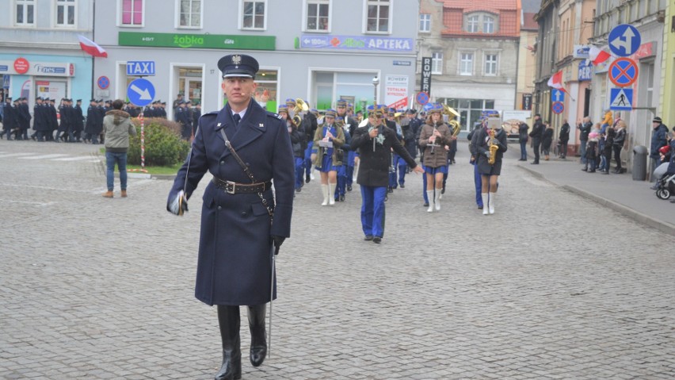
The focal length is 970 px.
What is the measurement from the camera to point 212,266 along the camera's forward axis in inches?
235

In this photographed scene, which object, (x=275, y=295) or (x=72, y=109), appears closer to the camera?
(x=275, y=295)

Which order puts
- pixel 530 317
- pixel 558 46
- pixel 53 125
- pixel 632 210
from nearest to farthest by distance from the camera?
pixel 530 317 < pixel 632 210 < pixel 53 125 < pixel 558 46

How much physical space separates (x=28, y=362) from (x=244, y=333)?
1.72 m

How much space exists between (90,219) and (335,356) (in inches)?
342

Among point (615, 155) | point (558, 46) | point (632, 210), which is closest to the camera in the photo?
point (632, 210)

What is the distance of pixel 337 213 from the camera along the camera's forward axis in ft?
55.9

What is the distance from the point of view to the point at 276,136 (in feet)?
19.9

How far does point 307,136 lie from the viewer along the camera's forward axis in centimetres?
2247

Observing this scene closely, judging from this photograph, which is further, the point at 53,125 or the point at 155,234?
the point at 53,125

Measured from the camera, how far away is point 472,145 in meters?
18.6

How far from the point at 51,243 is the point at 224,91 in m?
6.27

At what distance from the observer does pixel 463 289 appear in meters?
9.52

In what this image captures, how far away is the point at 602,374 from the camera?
6.35 metres

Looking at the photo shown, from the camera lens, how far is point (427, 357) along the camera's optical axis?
6688mm

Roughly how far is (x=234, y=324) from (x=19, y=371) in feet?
4.40

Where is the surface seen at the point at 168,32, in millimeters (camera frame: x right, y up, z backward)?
(-8129, 7577, -46406)

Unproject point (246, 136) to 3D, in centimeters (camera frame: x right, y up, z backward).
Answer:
(-56, 33, -599)

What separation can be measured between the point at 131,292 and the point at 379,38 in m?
37.3

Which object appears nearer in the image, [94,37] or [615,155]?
[615,155]

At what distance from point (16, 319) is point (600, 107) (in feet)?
114

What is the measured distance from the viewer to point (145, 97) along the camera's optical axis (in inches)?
958

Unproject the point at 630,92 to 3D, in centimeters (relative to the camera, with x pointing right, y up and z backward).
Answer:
(626, 208, -2066)
